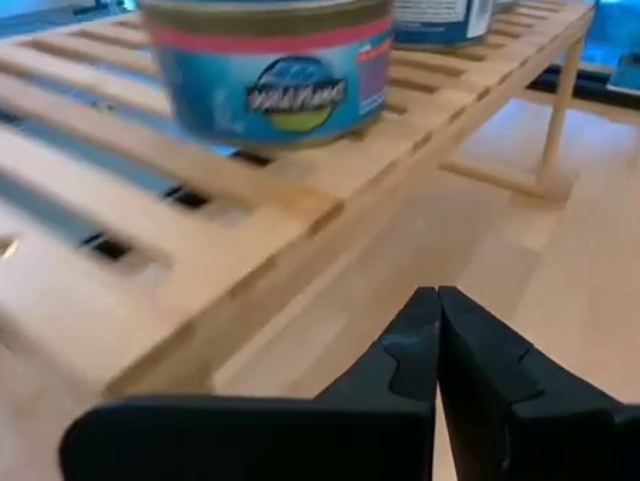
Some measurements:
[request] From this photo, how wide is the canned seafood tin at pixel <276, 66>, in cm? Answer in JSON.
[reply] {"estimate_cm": 4.0}
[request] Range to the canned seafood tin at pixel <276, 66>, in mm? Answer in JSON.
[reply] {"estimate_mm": 129}
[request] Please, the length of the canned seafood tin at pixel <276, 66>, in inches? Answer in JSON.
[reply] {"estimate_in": 2.7}
